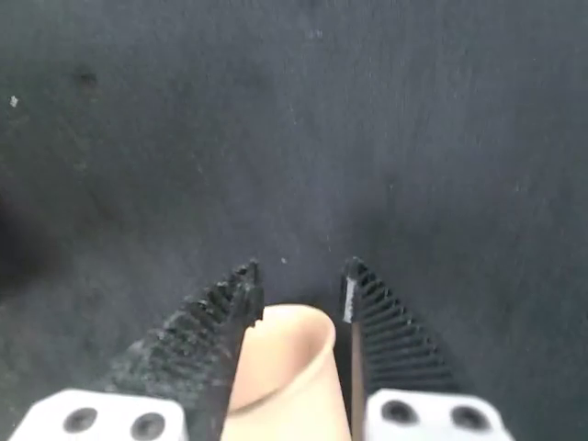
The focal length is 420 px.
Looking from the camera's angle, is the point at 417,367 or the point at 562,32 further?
the point at 562,32

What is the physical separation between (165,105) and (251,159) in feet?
0.139

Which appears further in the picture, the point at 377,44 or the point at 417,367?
the point at 377,44

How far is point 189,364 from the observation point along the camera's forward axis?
9.0 cm

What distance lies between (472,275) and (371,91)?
0.092m

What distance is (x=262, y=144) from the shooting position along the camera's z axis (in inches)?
7.01

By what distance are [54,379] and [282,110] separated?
5.91 inches

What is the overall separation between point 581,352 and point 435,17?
0.161 meters

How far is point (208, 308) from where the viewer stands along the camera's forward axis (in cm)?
11.0

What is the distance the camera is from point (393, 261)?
183 millimetres

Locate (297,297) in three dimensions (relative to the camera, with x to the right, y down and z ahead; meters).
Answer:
(0.004, 0.036, 0.181)

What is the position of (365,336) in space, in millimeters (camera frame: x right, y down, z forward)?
(18, 29, 99)

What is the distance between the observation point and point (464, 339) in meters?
0.185

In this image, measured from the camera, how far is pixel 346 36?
17.7 centimetres

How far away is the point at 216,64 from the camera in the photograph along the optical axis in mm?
176

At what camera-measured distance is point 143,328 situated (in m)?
0.179

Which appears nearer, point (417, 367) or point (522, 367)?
point (417, 367)

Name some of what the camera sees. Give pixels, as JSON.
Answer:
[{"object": "paper cup", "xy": [286, 367]}]
